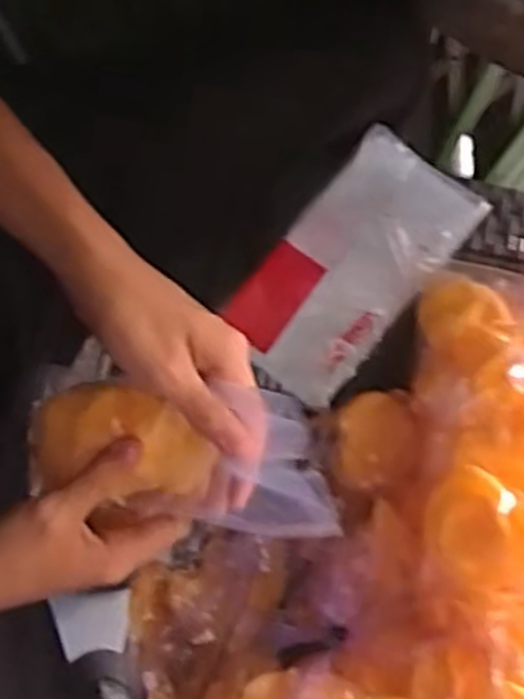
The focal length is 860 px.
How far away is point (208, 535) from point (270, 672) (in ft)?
0.33

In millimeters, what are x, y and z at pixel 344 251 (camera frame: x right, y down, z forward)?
(62, -75, 649)

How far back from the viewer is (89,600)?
3.527 feet

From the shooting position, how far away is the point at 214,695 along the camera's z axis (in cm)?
57.2

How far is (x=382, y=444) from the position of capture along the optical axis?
0.61 m

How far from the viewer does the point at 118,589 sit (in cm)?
108.1

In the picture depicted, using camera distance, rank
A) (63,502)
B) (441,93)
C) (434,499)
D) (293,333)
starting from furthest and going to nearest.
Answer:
(441,93), (293,333), (434,499), (63,502)

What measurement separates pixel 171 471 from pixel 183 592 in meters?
0.15

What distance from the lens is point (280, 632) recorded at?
58.2 centimetres

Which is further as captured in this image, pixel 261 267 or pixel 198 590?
pixel 261 267

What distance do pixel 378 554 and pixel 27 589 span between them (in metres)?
0.23

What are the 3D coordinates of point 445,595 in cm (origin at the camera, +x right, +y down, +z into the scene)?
(11.3, 15.1, 55.2)

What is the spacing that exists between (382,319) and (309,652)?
23.5 centimetres

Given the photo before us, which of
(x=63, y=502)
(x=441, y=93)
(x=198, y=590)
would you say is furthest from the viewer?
(x=441, y=93)

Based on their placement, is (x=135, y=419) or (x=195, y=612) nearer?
(x=135, y=419)

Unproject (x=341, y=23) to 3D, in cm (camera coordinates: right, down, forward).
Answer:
(5.9, -23.9, 61.2)

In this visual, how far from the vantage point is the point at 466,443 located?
554mm

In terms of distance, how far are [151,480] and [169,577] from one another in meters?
0.14

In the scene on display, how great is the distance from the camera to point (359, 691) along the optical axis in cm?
54.6

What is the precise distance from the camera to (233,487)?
0.46m

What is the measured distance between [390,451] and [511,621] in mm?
132

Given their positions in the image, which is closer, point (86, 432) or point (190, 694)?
point (86, 432)

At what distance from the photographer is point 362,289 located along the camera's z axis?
648mm
